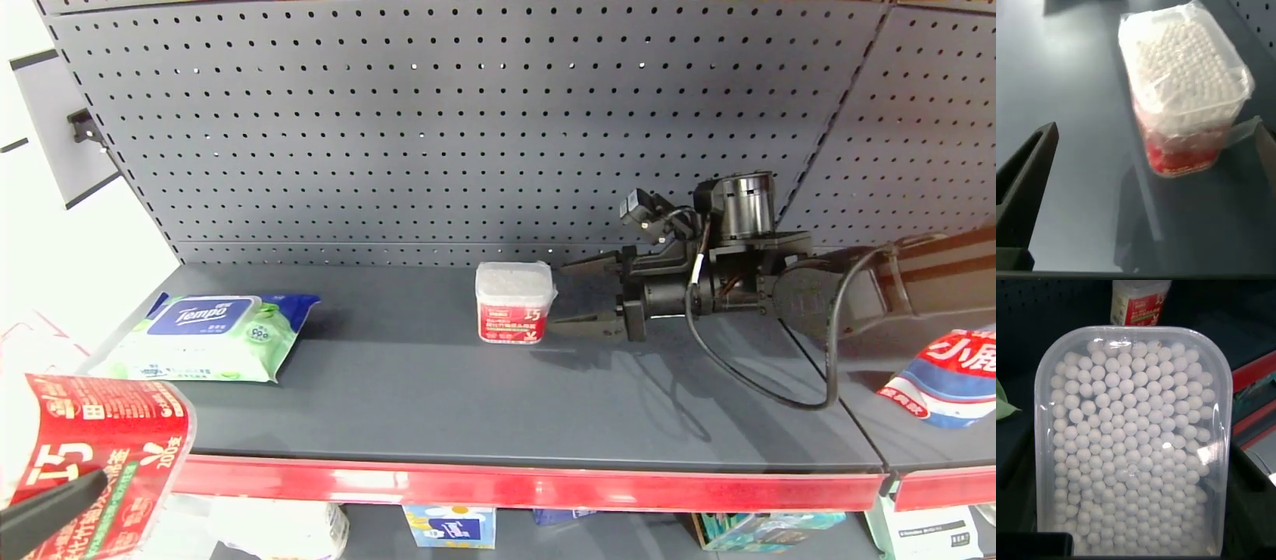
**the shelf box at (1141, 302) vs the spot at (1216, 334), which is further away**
the spot at (1216, 334)

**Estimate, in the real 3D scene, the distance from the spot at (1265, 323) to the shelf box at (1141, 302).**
10.5 inches

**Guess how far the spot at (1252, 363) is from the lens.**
18.1 inches

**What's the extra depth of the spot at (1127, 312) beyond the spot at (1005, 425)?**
3.9 inches

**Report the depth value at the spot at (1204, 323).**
19.6 inches

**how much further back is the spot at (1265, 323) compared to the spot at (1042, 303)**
2.8 inches

